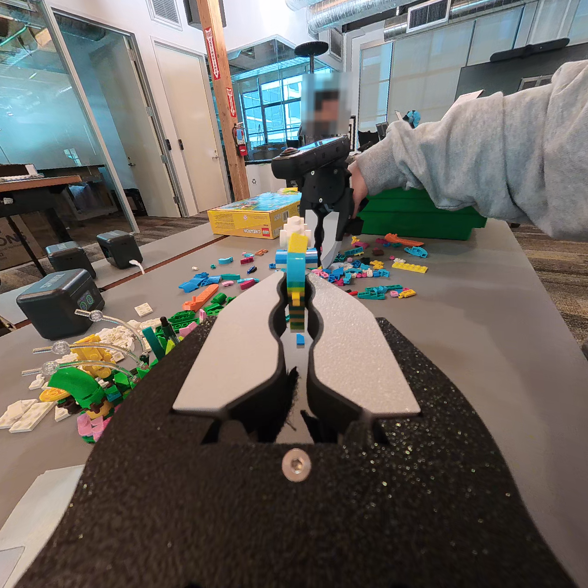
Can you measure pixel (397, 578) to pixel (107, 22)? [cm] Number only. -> 502.6
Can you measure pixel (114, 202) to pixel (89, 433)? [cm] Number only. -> 439.4
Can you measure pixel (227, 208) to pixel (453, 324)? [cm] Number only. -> 54.2
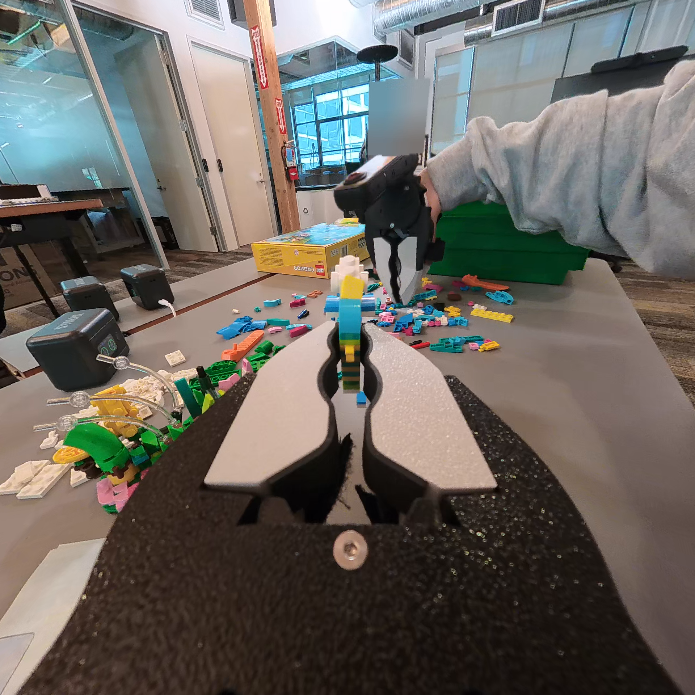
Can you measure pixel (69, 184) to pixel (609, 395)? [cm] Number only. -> 428.8
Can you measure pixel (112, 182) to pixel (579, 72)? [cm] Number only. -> 734.4
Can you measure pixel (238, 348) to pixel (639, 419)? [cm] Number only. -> 36.3
